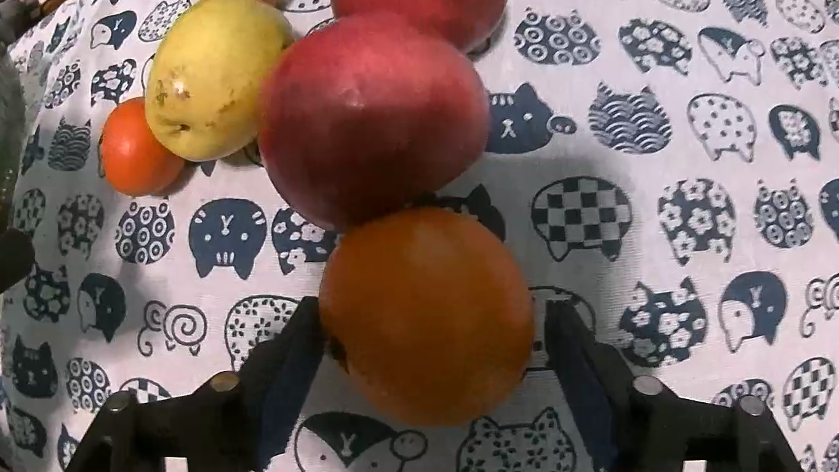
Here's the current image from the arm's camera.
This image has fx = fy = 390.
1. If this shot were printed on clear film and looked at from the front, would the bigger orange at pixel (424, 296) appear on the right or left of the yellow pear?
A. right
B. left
A. right
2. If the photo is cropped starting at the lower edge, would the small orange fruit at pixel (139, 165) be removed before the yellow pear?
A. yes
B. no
A. yes
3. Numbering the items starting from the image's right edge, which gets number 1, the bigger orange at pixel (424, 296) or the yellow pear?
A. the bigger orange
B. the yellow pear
A. the bigger orange
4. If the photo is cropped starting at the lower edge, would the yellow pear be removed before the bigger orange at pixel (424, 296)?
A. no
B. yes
A. no
